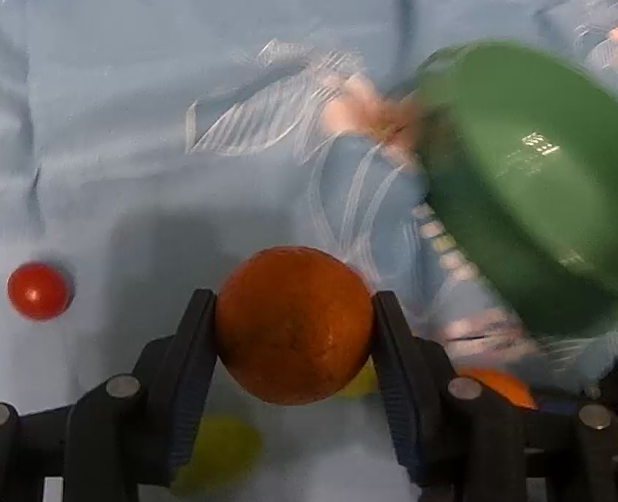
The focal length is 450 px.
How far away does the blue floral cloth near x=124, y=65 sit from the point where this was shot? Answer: The estimated depth of the blue floral cloth near x=124, y=65 from the camera is 26.8 cm.
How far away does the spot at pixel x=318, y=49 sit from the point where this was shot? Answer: The estimated depth of the spot at pixel x=318, y=49 from the camera is 31.7 cm.
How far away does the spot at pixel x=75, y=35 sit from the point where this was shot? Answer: The estimated depth of the spot at pixel x=75, y=35 from the camera is 27.8 cm.
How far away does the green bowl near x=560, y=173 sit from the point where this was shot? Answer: The estimated depth of the green bowl near x=560, y=173 from the camera is 30.7 cm.
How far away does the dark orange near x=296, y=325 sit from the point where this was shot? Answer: The estimated depth of the dark orange near x=296, y=325 from the camera is 10.0 cm.
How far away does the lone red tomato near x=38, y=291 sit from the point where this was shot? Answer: The estimated depth of the lone red tomato near x=38, y=291 from the camera is 16.8 cm.
